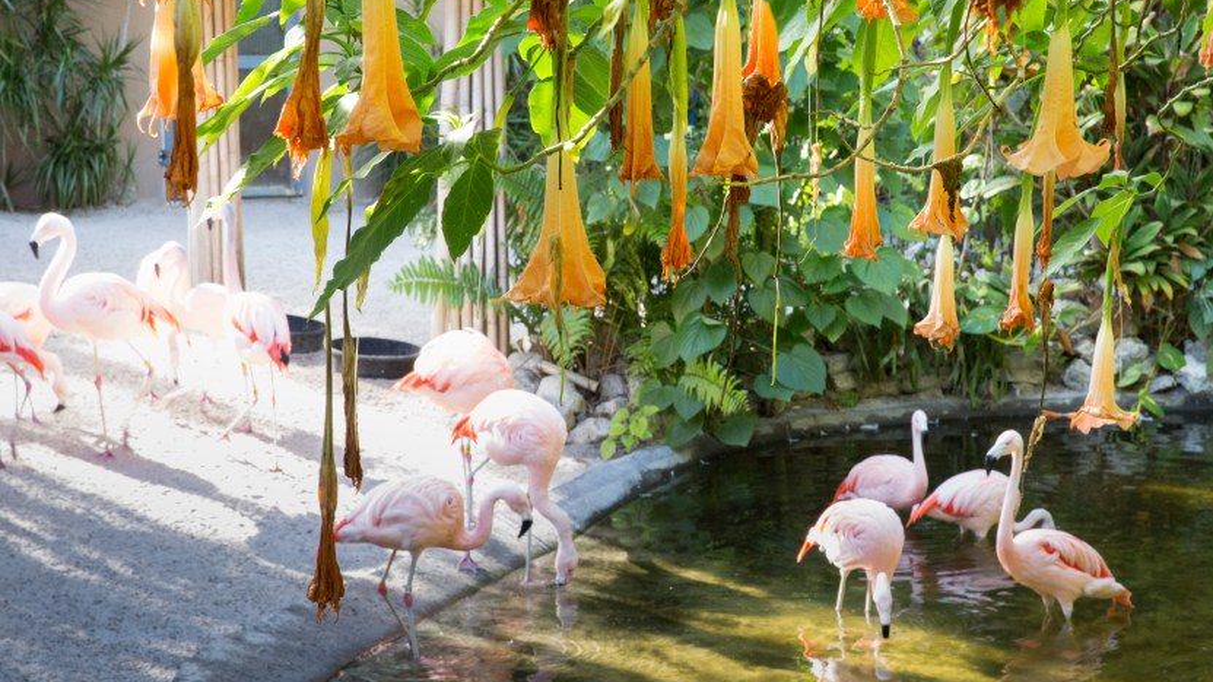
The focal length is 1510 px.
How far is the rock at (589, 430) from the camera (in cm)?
634.4
